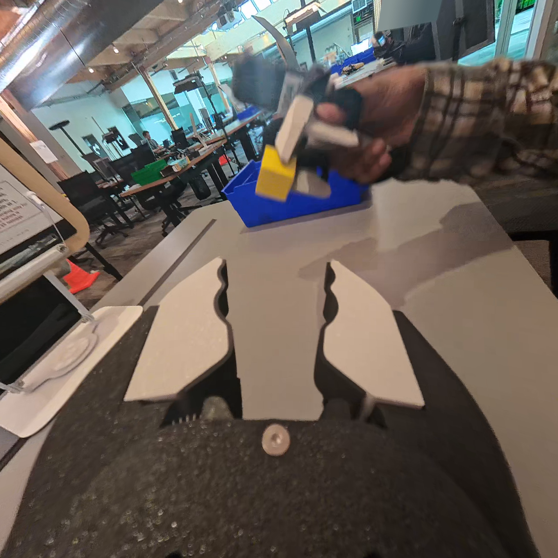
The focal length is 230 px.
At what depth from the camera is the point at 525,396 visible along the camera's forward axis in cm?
16.9

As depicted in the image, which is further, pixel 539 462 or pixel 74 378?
pixel 74 378

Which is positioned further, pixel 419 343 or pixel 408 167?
pixel 408 167

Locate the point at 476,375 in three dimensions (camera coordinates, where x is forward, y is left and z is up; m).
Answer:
(0.189, -0.160, -0.078)

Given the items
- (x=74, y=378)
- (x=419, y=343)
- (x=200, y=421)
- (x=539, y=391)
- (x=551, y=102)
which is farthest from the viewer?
(x=74, y=378)

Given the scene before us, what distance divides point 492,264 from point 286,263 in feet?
0.872

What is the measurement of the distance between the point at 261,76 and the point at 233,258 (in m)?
0.301

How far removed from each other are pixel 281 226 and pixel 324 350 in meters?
0.460

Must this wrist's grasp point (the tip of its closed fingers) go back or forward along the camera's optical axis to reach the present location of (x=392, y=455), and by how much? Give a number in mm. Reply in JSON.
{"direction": "back", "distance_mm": 96}

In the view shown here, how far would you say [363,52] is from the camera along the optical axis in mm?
1963

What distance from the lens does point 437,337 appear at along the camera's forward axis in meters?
0.221

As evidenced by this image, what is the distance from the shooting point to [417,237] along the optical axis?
0.335 metres

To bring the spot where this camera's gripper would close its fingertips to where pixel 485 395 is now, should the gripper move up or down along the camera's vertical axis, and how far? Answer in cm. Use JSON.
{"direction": "down", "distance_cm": 9.8}

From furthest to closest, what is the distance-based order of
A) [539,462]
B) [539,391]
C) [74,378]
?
[74,378]
[539,391]
[539,462]

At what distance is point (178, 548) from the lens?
0.120ft

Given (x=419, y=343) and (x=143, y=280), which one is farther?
(x=143, y=280)

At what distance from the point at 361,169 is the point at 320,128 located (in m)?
0.082

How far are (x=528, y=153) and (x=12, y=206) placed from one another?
2.082ft

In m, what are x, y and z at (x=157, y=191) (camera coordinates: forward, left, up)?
(2.361, 1.229, 0.878)

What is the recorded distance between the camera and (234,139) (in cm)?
324.3

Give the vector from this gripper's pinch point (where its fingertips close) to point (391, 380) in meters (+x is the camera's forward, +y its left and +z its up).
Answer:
(-0.078, -0.033, -0.039)

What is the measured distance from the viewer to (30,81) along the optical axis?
14.290ft

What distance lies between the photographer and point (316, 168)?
0.263 metres

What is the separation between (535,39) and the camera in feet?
8.323

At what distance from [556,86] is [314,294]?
30.0 cm

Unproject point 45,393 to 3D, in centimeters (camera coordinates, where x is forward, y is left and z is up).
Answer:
(35.7, 35.6, -17.5)

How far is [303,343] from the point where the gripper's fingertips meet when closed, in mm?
154
